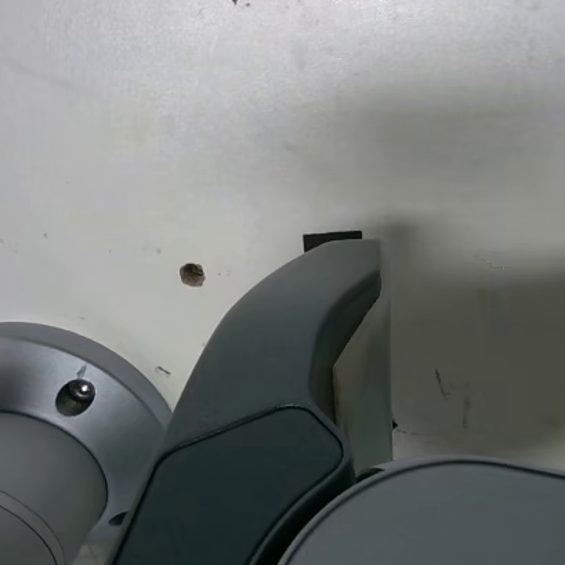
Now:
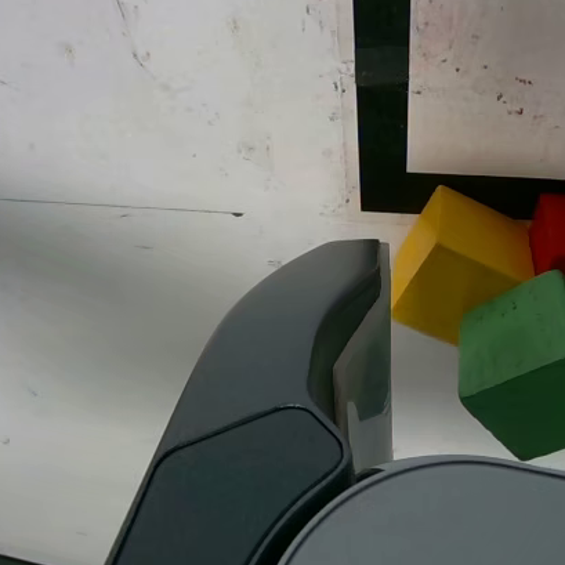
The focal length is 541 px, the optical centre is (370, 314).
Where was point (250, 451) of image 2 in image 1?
on the gripper
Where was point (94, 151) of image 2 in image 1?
hidden
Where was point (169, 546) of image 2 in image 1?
on the gripper
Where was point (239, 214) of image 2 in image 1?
out of view
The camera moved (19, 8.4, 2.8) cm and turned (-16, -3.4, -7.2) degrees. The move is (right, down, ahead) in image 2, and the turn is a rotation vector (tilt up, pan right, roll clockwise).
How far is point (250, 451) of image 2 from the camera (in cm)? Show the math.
Match in image 1: it moves with the camera, so can't triangulate
Depth: about 7.1 cm
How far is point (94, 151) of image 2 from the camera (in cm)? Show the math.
Match in image 1: hidden, so can't triangulate
Depth: about 21.4 cm
